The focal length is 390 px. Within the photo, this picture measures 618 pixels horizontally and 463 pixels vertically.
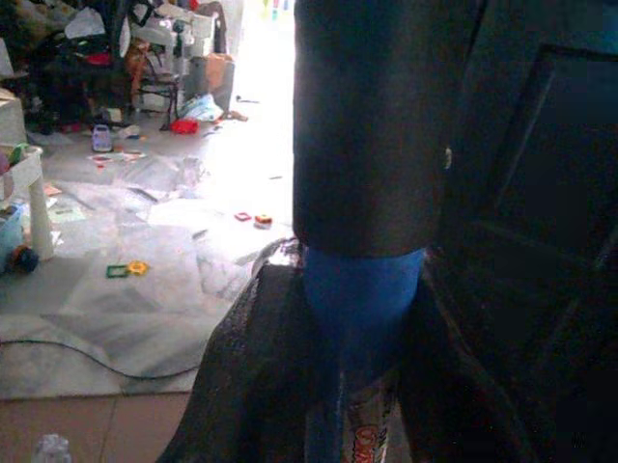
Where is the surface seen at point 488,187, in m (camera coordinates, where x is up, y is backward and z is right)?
(0.083, -0.858, 0.385)

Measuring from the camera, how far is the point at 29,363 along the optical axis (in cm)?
105.7

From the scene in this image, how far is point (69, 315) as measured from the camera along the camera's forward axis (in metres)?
1.233

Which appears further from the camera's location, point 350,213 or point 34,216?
point 34,216

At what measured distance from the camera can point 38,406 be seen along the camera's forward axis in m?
0.958

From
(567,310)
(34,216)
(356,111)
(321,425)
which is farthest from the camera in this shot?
(34,216)

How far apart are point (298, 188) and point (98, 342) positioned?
1.312 metres

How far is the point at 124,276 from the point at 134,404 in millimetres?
579

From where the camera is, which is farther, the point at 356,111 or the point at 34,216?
the point at 34,216

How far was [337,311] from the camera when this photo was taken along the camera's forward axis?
6.8 centimetres

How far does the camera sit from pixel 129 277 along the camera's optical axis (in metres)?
1.461

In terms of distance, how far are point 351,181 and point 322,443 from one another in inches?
2.32

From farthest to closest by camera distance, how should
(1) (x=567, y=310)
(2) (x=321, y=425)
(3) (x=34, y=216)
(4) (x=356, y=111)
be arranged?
(3) (x=34, y=216) > (1) (x=567, y=310) > (2) (x=321, y=425) > (4) (x=356, y=111)

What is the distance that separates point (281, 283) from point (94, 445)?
1089 mm

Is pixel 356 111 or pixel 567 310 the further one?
pixel 567 310

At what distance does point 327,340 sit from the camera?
7.2cm

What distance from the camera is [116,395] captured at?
3.350ft

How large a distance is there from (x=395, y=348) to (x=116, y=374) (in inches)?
47.48

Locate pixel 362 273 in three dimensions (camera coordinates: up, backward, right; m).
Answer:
(-0.008, -0.064, 0.008)

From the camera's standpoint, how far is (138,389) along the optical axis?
3.447ft

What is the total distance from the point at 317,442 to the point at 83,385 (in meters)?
1.179

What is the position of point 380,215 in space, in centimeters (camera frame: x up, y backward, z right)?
(0.2, -6.0, 1.1)

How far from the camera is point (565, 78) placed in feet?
2.419
